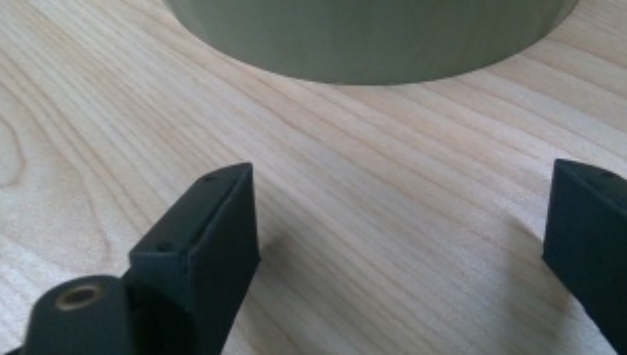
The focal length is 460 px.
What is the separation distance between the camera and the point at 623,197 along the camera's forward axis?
6.8cm

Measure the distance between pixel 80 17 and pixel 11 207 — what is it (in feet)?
0.222

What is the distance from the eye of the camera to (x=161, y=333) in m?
0.066

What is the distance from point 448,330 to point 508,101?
2.58 inches

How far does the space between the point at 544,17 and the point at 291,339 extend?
10.7 cm

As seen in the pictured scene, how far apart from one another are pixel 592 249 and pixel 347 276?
0.052m

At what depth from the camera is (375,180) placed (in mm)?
116

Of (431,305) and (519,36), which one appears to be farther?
(519,36)

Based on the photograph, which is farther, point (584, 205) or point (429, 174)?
point (429, 174)

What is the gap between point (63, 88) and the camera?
141mm

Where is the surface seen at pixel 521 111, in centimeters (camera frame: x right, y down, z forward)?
(5.8, -1.8, 12.0)

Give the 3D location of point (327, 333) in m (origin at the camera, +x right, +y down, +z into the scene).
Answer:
(0.003, 0.034, 0.100)

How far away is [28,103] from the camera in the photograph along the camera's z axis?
14.0 centimetres

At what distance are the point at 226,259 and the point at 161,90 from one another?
7.8cm

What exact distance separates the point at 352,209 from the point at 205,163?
0.135 ft

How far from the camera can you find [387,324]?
9.9 cm

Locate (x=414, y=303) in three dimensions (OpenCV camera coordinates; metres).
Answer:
(0.023, 0.028, 0.101)

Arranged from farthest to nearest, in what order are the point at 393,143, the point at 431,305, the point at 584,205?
the point at 393,143, the point at 431,305, the point at 584,205

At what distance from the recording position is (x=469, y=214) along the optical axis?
108mm

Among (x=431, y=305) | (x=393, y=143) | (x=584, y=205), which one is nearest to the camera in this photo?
(x=584, y=205)

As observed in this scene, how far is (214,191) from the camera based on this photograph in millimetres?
80

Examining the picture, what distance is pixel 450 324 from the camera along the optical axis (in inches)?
3.84

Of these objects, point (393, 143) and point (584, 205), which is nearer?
point (584, 205)
